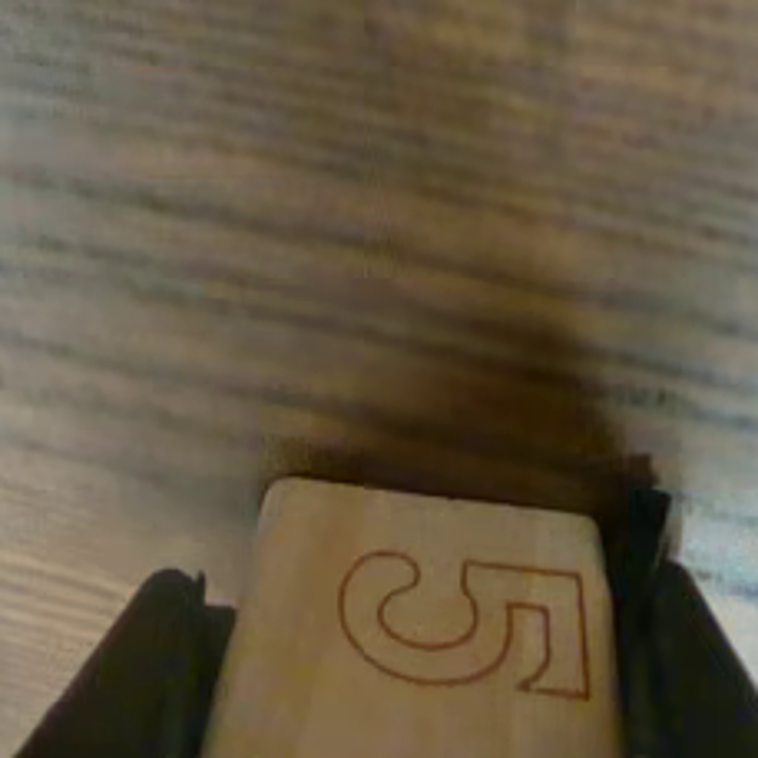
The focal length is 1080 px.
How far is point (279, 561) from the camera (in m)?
0.087
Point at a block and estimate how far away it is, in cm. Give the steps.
Pixel: (418, 706)
Edges: (226, 657), (614, 657)
Size in the image = 614 - 226 = 388 px
Actual size ≈ 2.9 cm
Distance = focal length · actual size / size in the image = 1080 · 2.9 / 388 = 8.1 cm
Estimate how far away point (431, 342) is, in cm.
8.7
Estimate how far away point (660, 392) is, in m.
0.086
